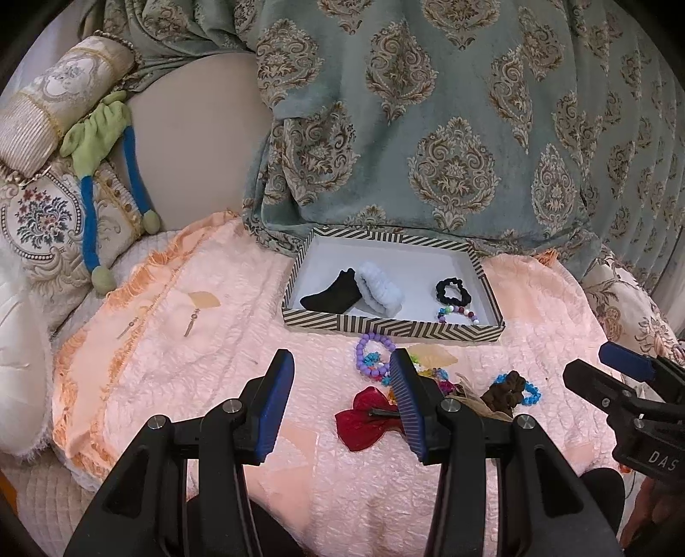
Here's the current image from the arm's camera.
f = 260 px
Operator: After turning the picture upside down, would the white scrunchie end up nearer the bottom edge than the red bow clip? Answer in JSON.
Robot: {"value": "yes"}
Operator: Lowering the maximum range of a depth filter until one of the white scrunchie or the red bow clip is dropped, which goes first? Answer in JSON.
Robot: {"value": "the white scrunchie"}
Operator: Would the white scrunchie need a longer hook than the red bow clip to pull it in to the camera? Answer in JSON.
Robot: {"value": "yes"}
